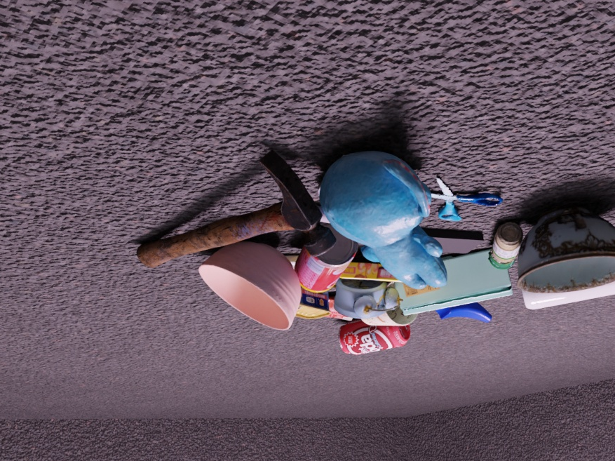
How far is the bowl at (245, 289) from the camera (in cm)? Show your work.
Endpoints: (204, 261), (293, 321)
Physical size ≈ 15.0 cm
Size in pixels = √((293 − 204)² + (321 − 261)²) = 107 px
Focal length ≈ 640 px
Depth = focal length × physical size / size in pixels = 640 × 15.0 / 107 = 89.7 cm
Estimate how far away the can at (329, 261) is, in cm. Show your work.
Endpoints: (341, 234), (303, 288)
Physical size ≈ 9.1 cm
Size in pixels = √((341 − 303)² + (288 − 234)²) = 66 px
Depth = focal length × physical size / size in pixels = 640 × 9.1 / 66 = 88.2 cm
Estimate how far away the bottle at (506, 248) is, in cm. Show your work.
Endpoints: (512, 221), (500, 268)
Physical size ≈ 7.2 cm
Size in pixels = √((512 − 500)² + (268 − 221)²) = 49 px
Depth = focal length × physical size / size in pixels = 640 × 7.2 / 49 = 94.0 cm
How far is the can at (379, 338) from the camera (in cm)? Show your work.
Endpoints: (338, 338), (409, 338)
Physical size ≈ 14.9 cm
Size in pixels = 409 − 338 = 71 px
Depth = focal length × physical size / size in pixels = 640 × 14.9 / 71 = 134.3 cm
